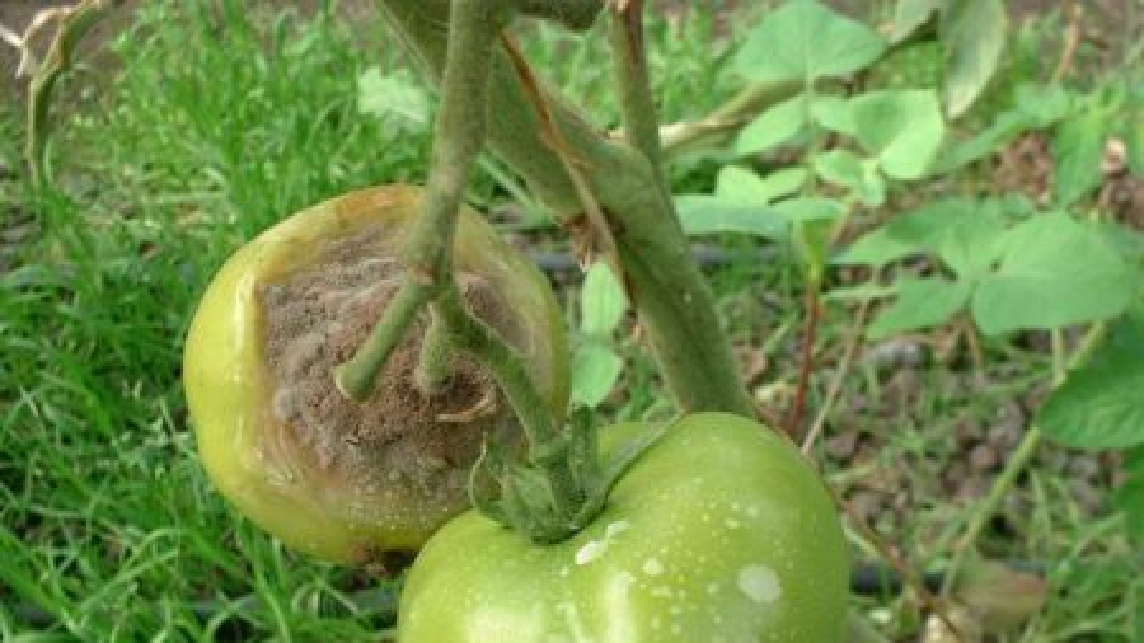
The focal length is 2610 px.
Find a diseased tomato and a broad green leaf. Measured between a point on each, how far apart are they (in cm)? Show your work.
Diseased tomato: pixel (296, 395), depth ≈ 45.4 cm
Broad green leaf: pixel (730, 217), depth ≈ 70.0 cm
Gap across the image ≈ 9.9 cm
Depth gap = 70.0 − 45.4 = 24.6 cm
Distance = √(gap across the image² + depth gap²) = √(9.9² + 24.6²) = 26.5 cm
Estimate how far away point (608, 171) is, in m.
0.492
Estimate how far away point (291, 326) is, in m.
0.454
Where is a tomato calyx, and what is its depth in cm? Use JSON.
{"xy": [540, 489], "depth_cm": 44.1}
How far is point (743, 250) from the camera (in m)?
1.020
